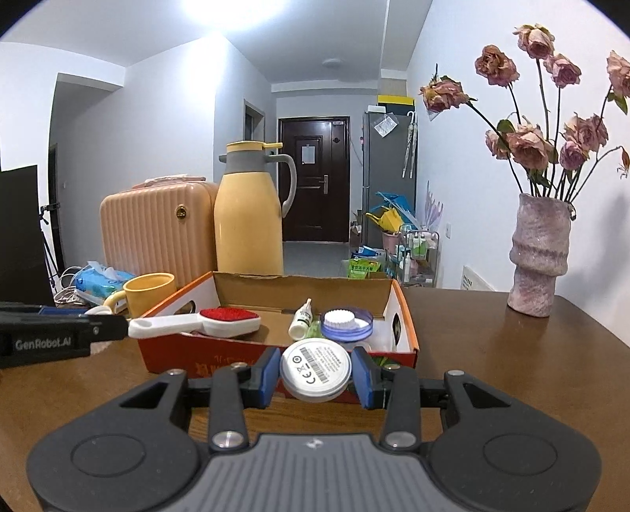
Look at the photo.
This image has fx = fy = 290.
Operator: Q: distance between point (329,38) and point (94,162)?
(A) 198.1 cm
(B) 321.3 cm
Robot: (B)
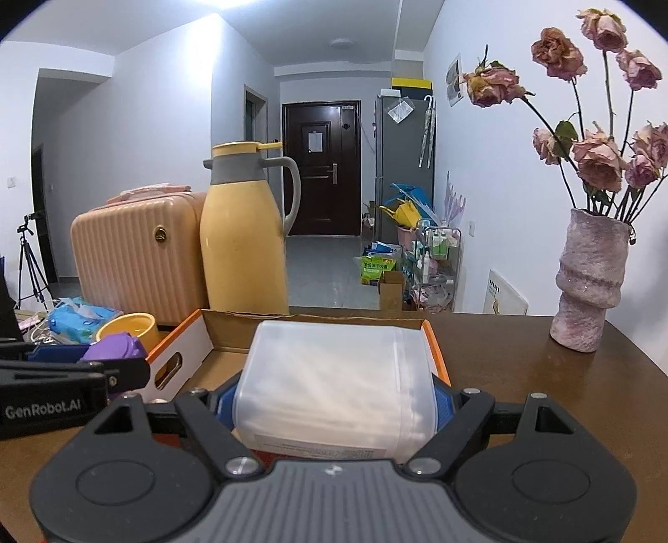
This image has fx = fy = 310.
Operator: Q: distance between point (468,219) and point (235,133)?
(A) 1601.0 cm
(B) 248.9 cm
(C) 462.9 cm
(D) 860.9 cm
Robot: (B)
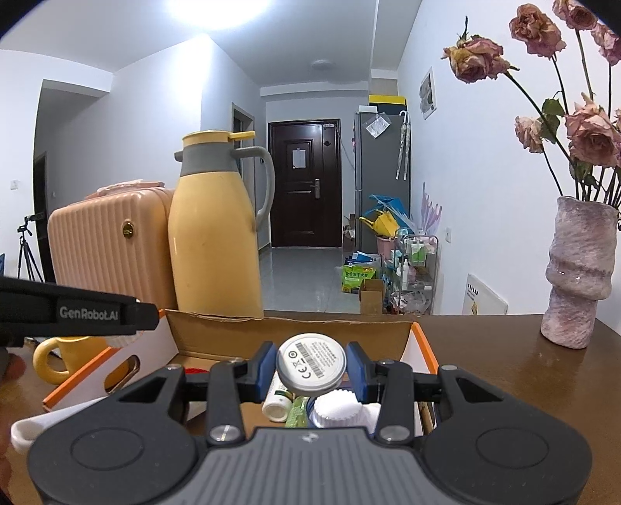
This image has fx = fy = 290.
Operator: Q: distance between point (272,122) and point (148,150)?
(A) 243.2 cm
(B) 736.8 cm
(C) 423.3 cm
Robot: (A)
